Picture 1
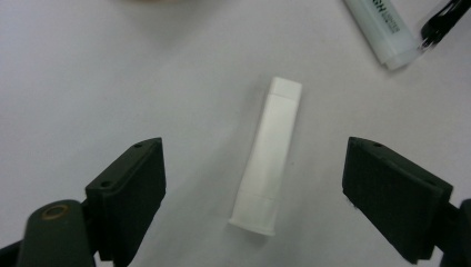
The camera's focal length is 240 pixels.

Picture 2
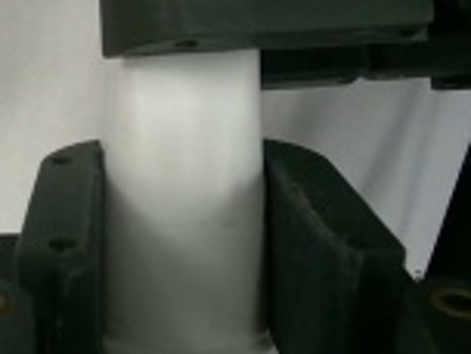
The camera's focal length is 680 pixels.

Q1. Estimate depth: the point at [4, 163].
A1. around 0.166 meters

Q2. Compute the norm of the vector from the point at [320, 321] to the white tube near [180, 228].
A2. around 0.020 meters

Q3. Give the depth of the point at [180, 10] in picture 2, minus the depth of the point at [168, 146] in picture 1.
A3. -0.082 meters

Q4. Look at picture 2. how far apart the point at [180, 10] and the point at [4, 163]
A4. around 0.112 meters

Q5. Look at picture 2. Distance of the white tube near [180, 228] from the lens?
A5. around 0.085 meters

